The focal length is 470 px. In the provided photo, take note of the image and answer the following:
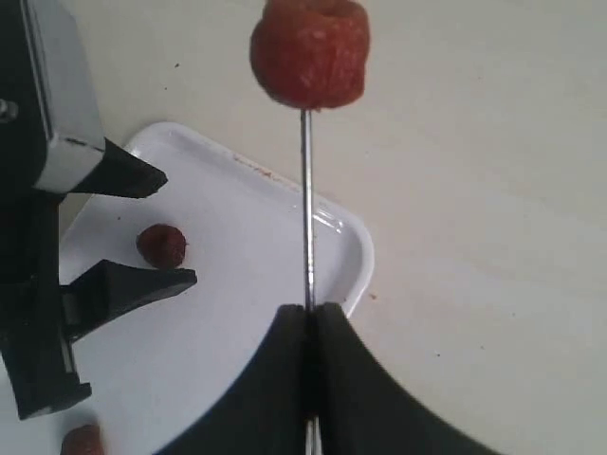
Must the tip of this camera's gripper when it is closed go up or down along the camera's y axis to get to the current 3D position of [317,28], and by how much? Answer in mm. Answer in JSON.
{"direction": "up", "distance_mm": 71}

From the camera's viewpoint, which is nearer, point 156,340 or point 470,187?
point 470,187

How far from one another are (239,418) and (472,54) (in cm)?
27.2

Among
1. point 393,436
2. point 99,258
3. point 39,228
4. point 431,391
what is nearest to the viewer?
point 393,436

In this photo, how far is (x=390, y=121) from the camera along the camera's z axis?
28.6 centimetres

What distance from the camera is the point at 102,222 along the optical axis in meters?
0.32

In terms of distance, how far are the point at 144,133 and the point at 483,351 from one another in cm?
25.7

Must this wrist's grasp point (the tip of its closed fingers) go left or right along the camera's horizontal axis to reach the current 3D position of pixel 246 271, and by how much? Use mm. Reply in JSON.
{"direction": "left", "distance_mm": 35}

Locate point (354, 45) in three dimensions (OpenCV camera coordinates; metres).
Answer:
(0.011, -0.035, 0.100)

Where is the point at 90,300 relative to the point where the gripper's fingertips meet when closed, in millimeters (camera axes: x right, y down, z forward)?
(-92, 6, 82)

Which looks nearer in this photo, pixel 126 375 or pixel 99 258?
pixel 126 375

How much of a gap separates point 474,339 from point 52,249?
19.3 centimetres

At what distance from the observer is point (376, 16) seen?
316mm

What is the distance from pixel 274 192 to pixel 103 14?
9.73 inches

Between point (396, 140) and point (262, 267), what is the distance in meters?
0.11

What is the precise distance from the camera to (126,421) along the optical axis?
271 mm

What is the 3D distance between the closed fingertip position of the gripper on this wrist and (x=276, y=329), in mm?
22

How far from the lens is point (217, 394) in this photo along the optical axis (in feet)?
0.85

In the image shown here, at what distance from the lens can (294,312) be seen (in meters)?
0.11

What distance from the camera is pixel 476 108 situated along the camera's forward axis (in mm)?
272

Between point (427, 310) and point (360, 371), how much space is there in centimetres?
17.0

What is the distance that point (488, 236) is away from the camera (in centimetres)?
24.7

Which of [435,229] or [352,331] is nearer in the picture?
[352,331]

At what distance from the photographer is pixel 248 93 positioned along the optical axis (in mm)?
327

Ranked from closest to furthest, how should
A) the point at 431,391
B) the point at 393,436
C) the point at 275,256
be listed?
the point at 393,436 → the point at 431,391 → the point at 275,256

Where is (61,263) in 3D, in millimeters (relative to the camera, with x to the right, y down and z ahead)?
(-161, 36, 315)

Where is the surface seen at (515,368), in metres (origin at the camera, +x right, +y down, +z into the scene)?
(0.101, 0.076, 0.223)
